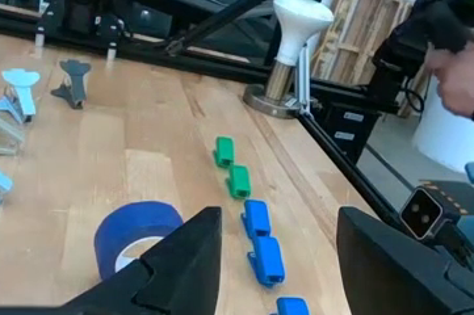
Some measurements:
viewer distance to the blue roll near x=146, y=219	24.9 cm
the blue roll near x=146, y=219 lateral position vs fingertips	6.5 cm left
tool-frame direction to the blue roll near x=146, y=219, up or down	down
